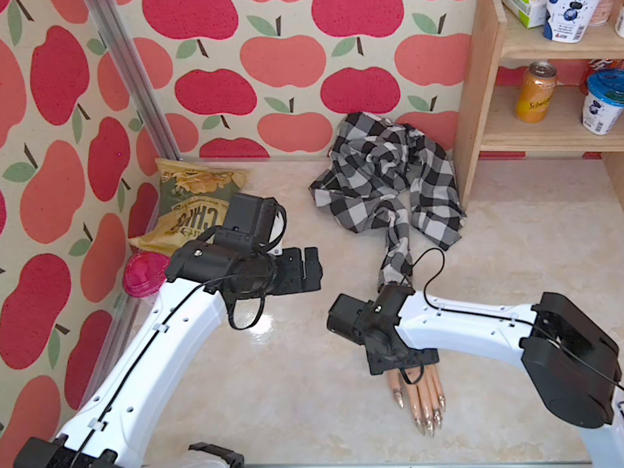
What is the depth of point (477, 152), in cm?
97.6
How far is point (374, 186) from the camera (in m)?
1.154
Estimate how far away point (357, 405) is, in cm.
85.6
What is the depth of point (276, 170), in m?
1.220
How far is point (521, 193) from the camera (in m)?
1.167
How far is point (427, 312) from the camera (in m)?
0.609
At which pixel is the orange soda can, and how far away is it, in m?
(537, 83), 0.933 m
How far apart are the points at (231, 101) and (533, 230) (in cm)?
77.2
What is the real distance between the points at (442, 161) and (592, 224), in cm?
37.8
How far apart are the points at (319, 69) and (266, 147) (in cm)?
28.3
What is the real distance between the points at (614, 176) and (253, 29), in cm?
91.3
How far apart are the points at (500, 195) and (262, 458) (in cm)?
75.3
